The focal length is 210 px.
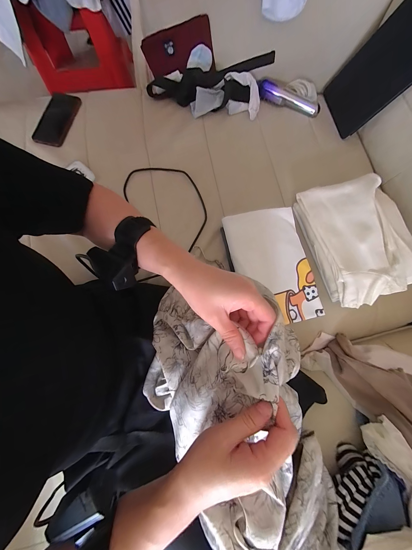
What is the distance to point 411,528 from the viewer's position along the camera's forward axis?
0.314 m

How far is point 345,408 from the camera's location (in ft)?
1.425

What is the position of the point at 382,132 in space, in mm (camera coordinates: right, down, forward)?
(473, -380, 556)

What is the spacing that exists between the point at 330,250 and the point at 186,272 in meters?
0.389

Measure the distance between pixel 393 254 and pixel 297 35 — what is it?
0.596 m

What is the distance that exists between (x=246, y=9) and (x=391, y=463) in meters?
0.992

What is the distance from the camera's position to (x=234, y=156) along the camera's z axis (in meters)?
0.602

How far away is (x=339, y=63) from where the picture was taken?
60.3 centimetres

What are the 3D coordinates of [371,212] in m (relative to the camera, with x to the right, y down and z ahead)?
(0.373, -0.141, 0.469)

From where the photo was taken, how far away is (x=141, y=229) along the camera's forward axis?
257 mm

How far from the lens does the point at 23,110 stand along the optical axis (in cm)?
59.3

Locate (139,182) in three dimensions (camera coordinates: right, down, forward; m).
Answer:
(-0.177, -0.247, 0.556)

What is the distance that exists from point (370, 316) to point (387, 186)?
366 mm

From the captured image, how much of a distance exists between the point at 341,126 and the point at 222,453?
2.642 feet

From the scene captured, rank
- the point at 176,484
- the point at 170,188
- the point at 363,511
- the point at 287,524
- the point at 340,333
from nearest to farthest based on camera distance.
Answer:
the point at 176,484, the point at 287,524, the point at 363,511, the point at 340,333, the point at 170,188

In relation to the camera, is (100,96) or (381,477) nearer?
(381,477)

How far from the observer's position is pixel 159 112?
1.928 feet

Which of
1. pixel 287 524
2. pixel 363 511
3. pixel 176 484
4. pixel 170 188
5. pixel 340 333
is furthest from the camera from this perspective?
pixel 170 188

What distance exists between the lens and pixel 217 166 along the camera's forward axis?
0.593m

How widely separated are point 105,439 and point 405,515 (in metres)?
0.483

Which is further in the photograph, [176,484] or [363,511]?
[363,511]

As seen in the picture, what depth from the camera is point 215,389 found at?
0.258 metres

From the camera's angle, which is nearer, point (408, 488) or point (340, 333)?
point (408, 488)
